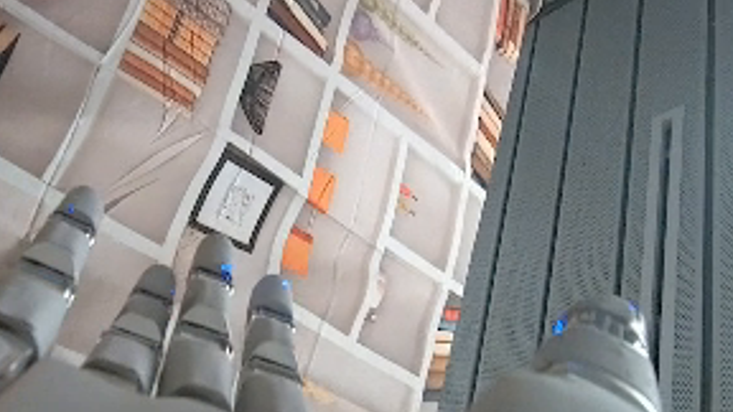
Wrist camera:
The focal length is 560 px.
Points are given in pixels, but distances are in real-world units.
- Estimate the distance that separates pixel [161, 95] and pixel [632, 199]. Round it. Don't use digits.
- One hundred forty-three centimetres.
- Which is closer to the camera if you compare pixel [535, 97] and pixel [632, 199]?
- Pixel [632, 199].
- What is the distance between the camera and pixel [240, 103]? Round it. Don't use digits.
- Seventy-six centimetres.
